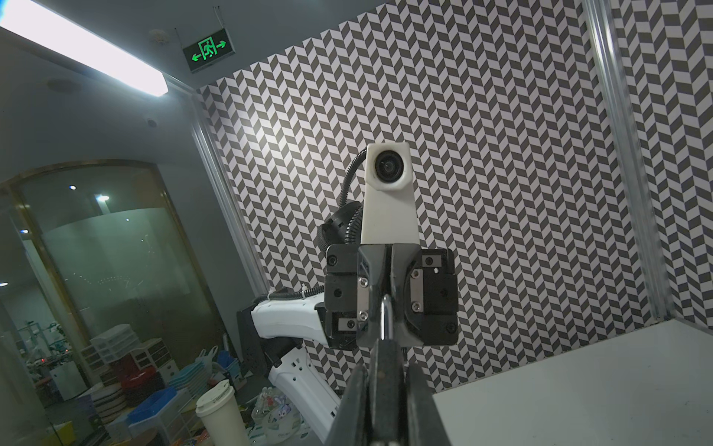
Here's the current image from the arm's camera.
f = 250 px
[request] how far apart pixel <665, 242> and pixel <313, 254>
In inches, please. Leave out the unit.
[reply] 35.4
[request] Depth of pixel <648, 195> from the viewer? In inches, please. Leave out the unit.
[reply] 24.4
[request] Would you say pixel <504, 350> lies more than 60 inches from where the camera is?
[reply] No.
[request] Which sits in front relative to the camera, pixel <386, 424> or pixel <257, 113>?
[reply] pixel <386, 424>
[request] From the camera, how far is pixel <665, 242>? In inches, please. Leave out the unit.
[reply] 24.6
[request] Where along the depth axis is pixel <313, 254>, counting from the camera? In inches, please. Leave out the unit.
[reply] 26.8
[request] How far is pixel <677, 90> away from pixel <257, 113>? In inches, please. Leave out the unit.
[reply] 36.5
